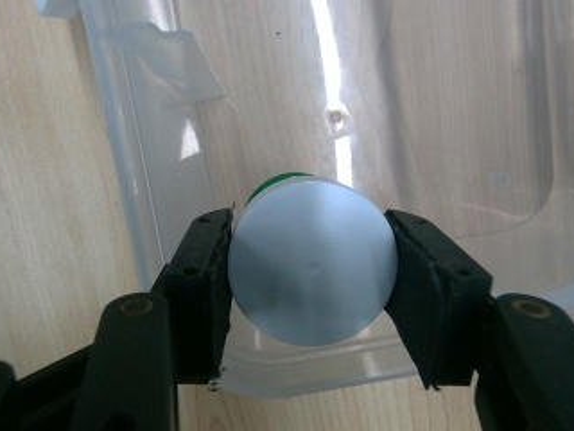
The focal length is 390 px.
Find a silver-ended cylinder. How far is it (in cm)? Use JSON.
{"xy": [311, 261], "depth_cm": 8.7}
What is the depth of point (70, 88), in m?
0.191
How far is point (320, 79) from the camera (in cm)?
19.1
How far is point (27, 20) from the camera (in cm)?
18.6
